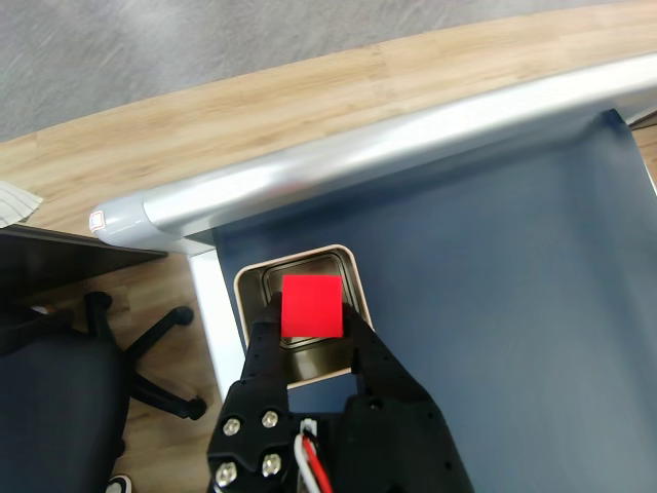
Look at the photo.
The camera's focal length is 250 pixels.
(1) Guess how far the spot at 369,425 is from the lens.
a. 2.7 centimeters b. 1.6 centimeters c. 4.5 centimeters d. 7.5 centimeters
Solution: d
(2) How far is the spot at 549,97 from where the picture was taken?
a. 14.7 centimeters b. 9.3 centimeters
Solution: a
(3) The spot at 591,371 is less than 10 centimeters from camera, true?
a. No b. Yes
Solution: a
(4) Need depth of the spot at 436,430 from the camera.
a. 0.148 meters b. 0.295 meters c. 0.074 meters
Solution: c
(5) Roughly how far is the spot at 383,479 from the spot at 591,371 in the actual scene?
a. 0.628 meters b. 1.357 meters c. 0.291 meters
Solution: c
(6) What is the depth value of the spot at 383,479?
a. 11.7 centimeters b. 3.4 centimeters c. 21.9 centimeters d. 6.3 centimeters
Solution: d
